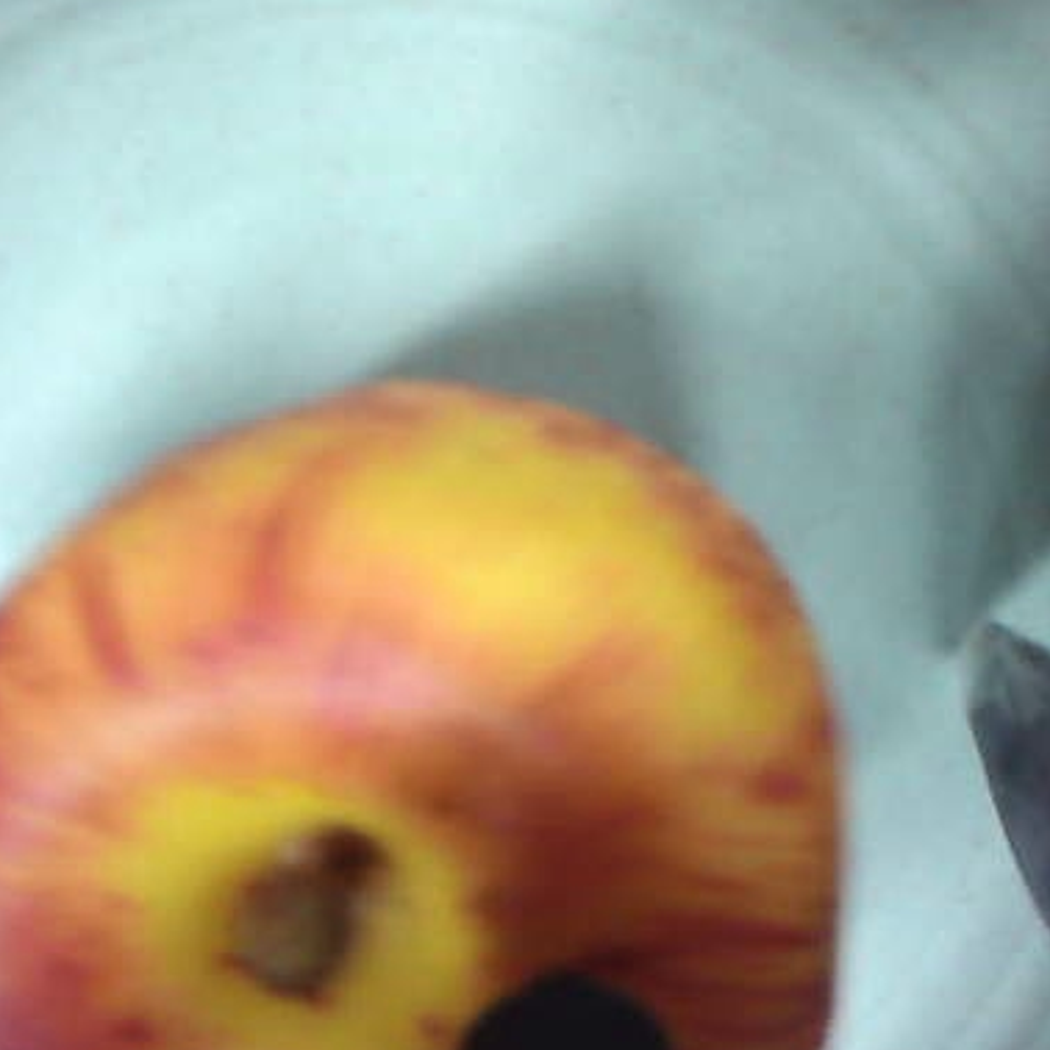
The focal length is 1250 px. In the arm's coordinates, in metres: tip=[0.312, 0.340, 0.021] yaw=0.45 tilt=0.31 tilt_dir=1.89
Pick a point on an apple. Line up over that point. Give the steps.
Apple: pixel (415, 709)
Going straight down, the gripper lands at: (543, 657)
Gap right in the image: about -0.010 m
Gap up in the image: about 0.013 m (as if seen from straight overhead; perspective puts the point's pixel below the landing spot)
Image right, in the arm's axes = (cos(yaw), sin(yaw)) = (cos(0.45), sin(0.45)) = (0.900, 0.435)
Image up, in the arm's axes = (-sin(yaw), cos(yaw)) = (-0.435, 0.900)
Move = gap right * image right + gap up * image up = -0.010 * (0.900, 0.435) + 0.013 * (-0.435, 0.900) = (-0.015, 0.007) m
New position = tip + move = (0.312, 0.340) + (-0.015, 0.007) = (0.297, 0.347) m
Distance to move = sqrt((-0.015)^2 + 0.007^2) = 0.017 m
Lined up before the move (within 0.02 m)? 0.017 < 0.02, so yes
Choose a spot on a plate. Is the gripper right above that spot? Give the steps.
Plate: pixel (759, 106)
Going straight down, the gripper lands at: (543, 657)
Gap right in the image: about 0.020 m
Gap up in the image: about 0.056 m
Image right, in the arm's axes = (cos(yaw), sin(yaw)) = (cos(0.45), sin(0.45)) = (0.900, 0.435)
Image up, in the arm's axes = (-sin(yaw), cos(yaw)) = (-0.435, 0.900)
Move = gap right * image right + gap up * image up = 0.020 * (0.900, 0.435) + 0.056 * (-0.435, 0.900) = (-0.006, 0.059) m
New position = tip + move = (0.312, 0.340) + (-0.006, 0.059) = (0.306, 0.399) m
Distance to move = sqrt((-0.006)^2 + 0.059^2) = 0.059 m
Lined up (within 0.02 m)? 0.059 >= 0.02, so no
